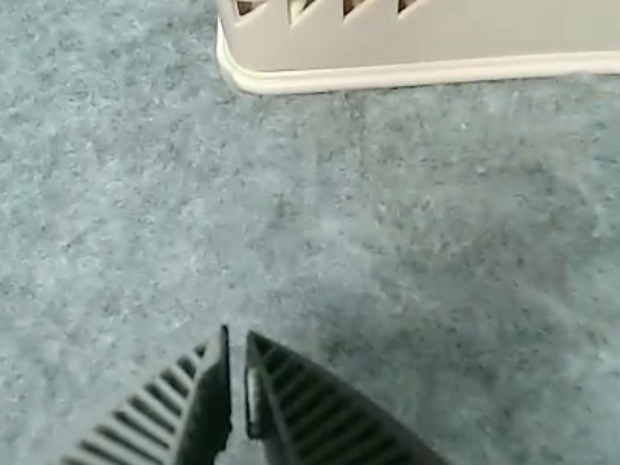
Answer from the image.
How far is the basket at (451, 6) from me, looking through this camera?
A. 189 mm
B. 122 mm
A
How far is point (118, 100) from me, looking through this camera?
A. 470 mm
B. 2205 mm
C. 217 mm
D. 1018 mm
C
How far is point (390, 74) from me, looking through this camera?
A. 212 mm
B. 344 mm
A
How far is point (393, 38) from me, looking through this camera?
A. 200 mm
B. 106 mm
A
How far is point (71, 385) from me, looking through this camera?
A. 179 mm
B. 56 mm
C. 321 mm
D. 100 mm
A
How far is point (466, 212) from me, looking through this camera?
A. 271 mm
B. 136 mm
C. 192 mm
C
